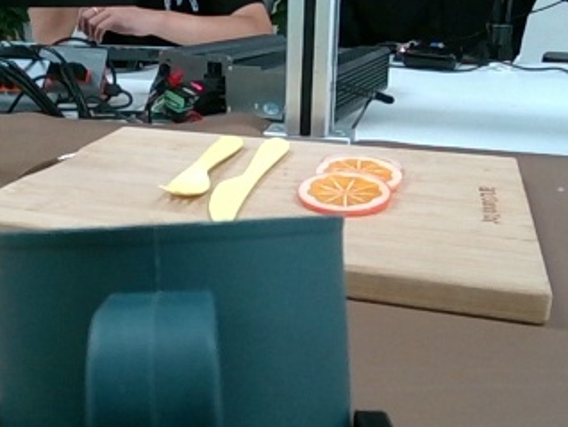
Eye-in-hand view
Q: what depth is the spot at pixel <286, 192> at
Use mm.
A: The spot at pixel <286, 192> sits about 447 millimetres away.
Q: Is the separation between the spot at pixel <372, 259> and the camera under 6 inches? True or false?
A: False
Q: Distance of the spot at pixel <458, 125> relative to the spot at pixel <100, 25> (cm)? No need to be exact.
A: They're about 82 centimetres apart.
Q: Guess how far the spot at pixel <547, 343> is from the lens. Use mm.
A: Depth: 314 millimetres.
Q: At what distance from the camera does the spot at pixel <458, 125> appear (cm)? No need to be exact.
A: The depth is 76 centimetres.
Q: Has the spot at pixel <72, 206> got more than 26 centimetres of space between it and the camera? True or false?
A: True
